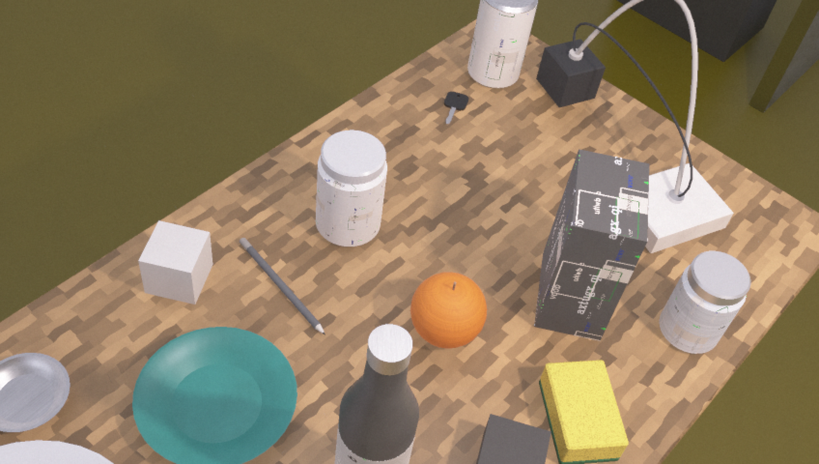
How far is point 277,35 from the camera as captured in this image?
232.5cm

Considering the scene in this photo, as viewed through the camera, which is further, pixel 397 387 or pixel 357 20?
pixel 357 20

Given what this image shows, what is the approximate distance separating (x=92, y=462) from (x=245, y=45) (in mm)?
1659

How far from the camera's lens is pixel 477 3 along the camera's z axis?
249.6 centimetres

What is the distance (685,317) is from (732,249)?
171mm

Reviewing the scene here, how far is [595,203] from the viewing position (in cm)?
82.2

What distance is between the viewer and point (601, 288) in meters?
0.859

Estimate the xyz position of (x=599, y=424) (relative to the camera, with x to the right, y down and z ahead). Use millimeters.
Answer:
(169, 172, 822)

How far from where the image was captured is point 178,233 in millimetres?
889

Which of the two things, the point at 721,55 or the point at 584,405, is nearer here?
the point at 584,405

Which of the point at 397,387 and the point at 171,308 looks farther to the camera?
the point at 171,308

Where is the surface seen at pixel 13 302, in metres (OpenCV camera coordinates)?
(-0.750, 0.132, 1.747)

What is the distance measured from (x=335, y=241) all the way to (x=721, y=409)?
1.096 meters

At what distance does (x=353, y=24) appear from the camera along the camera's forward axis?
7.818 ft

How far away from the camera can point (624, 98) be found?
1164 mm

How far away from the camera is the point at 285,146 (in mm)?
1049

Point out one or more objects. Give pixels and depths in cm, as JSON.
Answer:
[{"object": "bowl", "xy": [31, 391], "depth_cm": 81.9}, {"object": "jar", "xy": [351, 188], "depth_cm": 89.3}]

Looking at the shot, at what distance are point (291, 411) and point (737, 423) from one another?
1.190 metres
